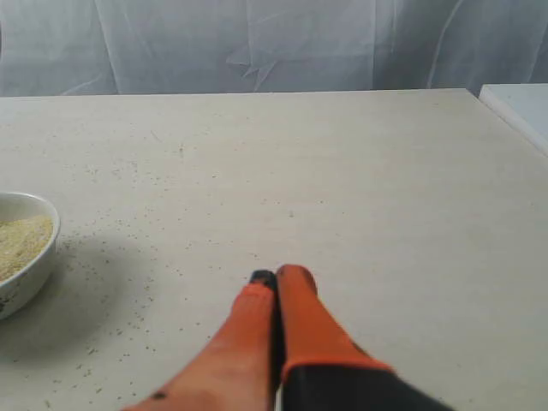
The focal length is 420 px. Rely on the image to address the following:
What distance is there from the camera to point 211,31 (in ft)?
2.40

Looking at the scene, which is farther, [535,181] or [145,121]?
[145,121]

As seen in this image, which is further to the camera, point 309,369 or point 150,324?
point 150,324

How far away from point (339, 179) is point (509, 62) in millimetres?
526

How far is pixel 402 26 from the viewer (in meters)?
0.74

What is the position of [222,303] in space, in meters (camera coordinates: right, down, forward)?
(-0.039, 0.090, 0.329)

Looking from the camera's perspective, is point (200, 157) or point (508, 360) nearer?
point (508, 360)

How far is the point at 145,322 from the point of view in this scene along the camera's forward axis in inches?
12.41

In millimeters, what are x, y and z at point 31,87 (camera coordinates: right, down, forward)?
(-442, -183, 780)

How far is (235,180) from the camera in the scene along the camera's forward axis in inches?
18.44

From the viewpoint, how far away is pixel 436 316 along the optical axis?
0.32m

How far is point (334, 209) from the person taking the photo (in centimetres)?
42.8

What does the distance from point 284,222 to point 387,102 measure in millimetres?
334

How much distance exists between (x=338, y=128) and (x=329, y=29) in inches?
9.92

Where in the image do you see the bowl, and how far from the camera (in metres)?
(21, 257), 0.319 metres

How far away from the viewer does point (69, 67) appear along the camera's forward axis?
0.76 m

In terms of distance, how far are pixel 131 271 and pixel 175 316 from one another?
0.06 meters

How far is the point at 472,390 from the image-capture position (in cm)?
27.5
